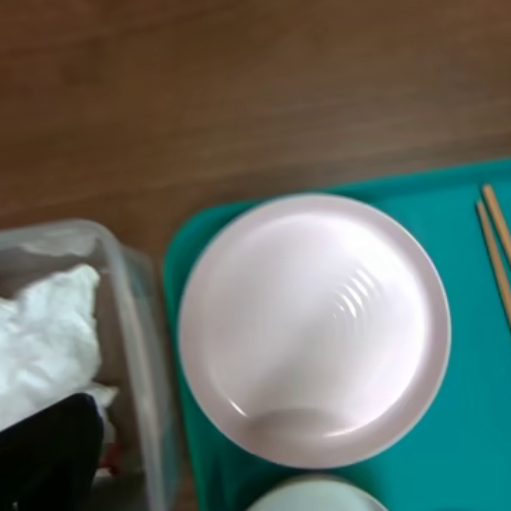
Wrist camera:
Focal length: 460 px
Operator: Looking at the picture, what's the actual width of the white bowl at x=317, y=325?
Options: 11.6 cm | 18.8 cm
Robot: 18.8 cm
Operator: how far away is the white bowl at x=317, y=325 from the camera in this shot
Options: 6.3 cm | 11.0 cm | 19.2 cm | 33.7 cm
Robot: 33.7 cm
